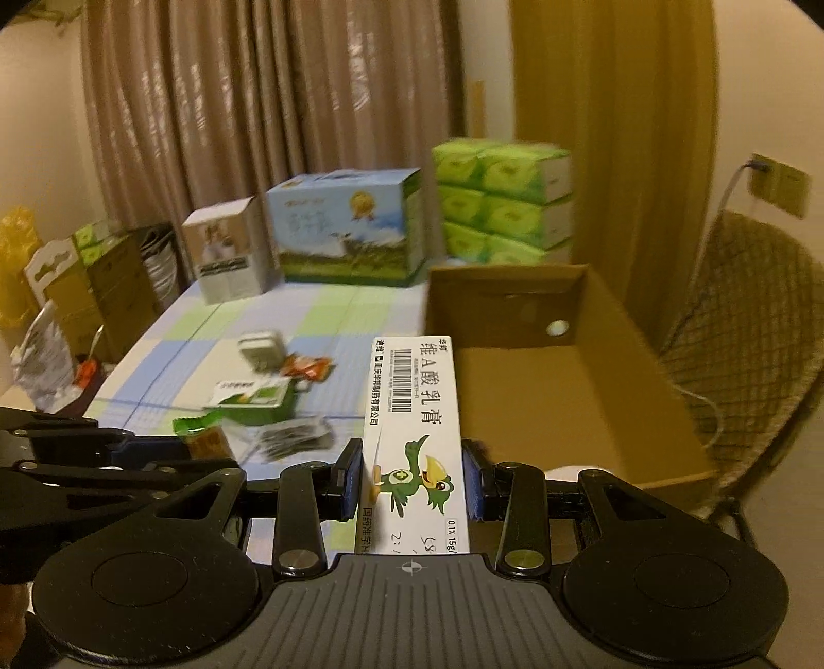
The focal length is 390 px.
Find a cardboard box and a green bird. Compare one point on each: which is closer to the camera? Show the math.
Cardboard box: at (585, 395), depth ≈ 44.8 cm
Green bird: at (401, 484), depth ≈ 12.3 cm
Compare the depths: 12.3 < 44.8
Answer: green bird
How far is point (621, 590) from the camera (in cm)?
4.5
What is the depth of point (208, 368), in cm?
55.5
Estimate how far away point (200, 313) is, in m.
0.699
